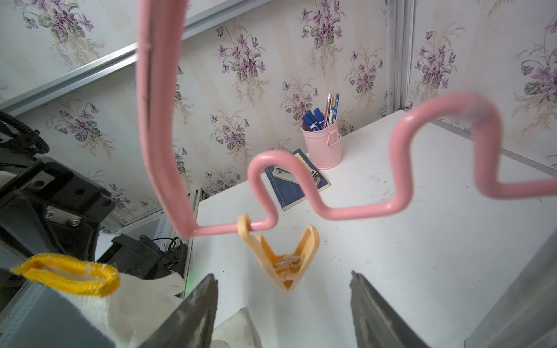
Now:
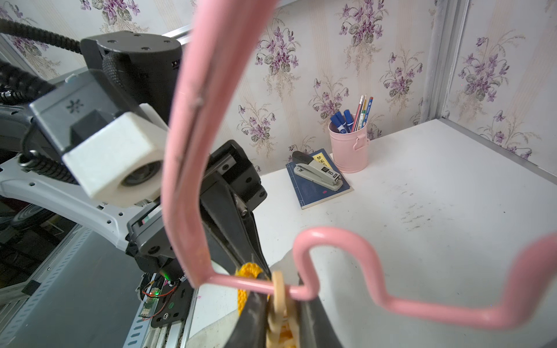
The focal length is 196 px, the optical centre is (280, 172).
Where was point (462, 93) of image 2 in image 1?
[420, 83]
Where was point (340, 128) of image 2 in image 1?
[312, 126]
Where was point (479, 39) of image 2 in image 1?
[428, 33]
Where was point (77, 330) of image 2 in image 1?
out of view
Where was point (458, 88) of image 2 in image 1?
[416, 79]
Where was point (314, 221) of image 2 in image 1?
[296, 220]
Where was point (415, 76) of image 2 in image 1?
[377, 72]
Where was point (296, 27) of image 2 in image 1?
[259, 33]
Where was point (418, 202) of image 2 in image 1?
[391, 189]
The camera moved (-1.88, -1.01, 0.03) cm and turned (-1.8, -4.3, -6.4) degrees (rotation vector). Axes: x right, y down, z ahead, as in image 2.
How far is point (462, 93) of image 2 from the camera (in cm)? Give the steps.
Match in image 1: (420, 83)
Lens distortion: small, but non-square pixels can throw off triangulation
Depth by eye ≈ 53.8 cm
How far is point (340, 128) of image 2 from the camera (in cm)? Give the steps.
Match in image 1: (312, 126)
Lens distortion: small
With the camera's turn undone = (312, 126) rotated by (1.8, 4.3, 6.4) degrees = (333, 123)
Parallax in x = 333 - 340 = -7 px, too small to triangulate
Depth by eye ≈ 50.8 cm
